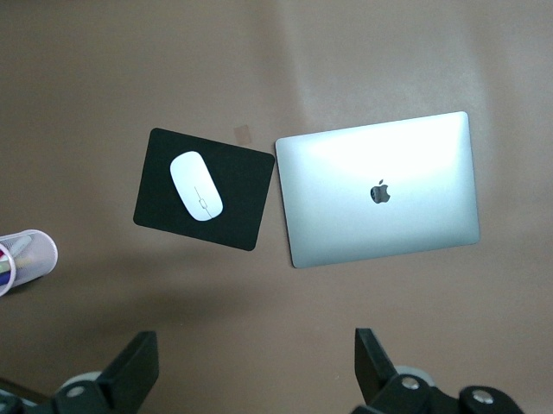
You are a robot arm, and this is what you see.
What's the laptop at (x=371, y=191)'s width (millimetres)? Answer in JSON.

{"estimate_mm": 207}

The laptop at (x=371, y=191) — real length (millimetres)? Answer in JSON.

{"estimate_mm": 304}

